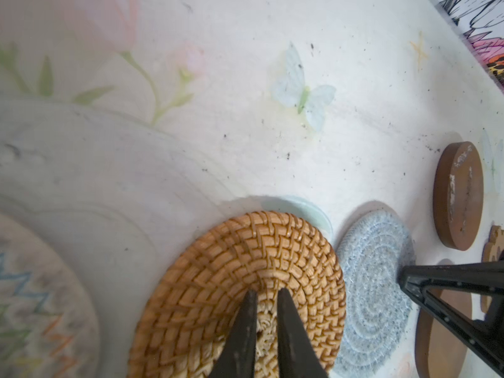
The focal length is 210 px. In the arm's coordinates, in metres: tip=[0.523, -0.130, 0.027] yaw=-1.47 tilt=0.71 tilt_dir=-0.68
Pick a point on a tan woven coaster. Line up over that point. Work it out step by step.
Tan woven coaster: at (241, 281)
Spot straight below the gripper: (261, 300)
Offset right in the image ~ -0.009 m
Offset up in the image ~ 0.010 m
Image right, in the arm's axes = (cos(yaw), sin(yaw)) = (cos(-1.47), sin(-1.47)) = (0.101, -0.995)
Image up, in the arm's axes = (-sin(yaw), cos(yaw)) = (0.995, 0.101)
Move = offset right * image right + offset up * image up = -0.009 * (0.101, -0.995) + 0.010 * (0.995, 0.101) = (0.009, 0.010) m
Target = tip + move = (0.523, -0.130) + (0.009, 0.010) = (0.532, -0.120) m
Distance to move = sqrt(0.009**2 + 0.010**2) = 0.013 m
Lined up to begin with (within 0.02 m)? 0.013 < 0.02, so yes
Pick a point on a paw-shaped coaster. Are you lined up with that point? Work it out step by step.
Paw-shaped coaster: at (495, 245)
Spot straight below the gripper: (261, 300)
Offset right in the image ~ 0.391 m
Offset up in the image ~ -0.031 m (measured parallel to the ground, though from here the point appears above the landing spot)
Image right, in the arm's axes = (cos(yaw), sin(yaw)) = (cos(-1.47), sin(-1.47)) = (0.101, -0.995)
Image up, in the arm's axes = (-sin(yaw), cos(yaw)) = (0.995, 0.101)
Move = offset right * image right + offset up * image up = 0.391 * (0.101, -0.995) + (-0.031) * (0.995, 0.101) = (0.009, -0.392) m
Target = tip + move = (0.523, -0.130) + (0.009, -0.392) = (0.532, -0.522) m
Distance to move = sqrt(0.009**2 + (-0.392)**2) = 0.392 m
Lined up (within 0.02 m)? 0.392 >= 0.02, so no
